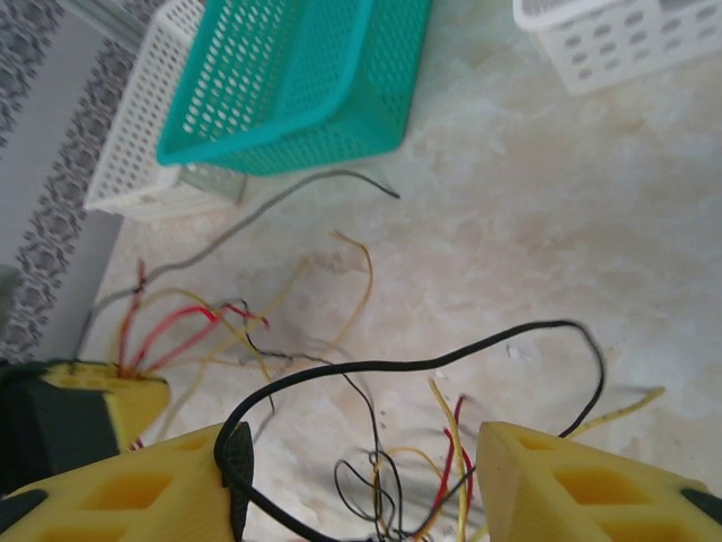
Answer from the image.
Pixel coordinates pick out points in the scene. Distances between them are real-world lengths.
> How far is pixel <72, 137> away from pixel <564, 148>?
Roughly 75.8 cm.
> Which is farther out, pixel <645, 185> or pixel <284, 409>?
Pixel <284, 409> is more distant.
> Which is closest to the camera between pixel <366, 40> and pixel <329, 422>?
I'd say pixel <366, 40>.
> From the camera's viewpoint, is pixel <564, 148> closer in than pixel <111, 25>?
yes
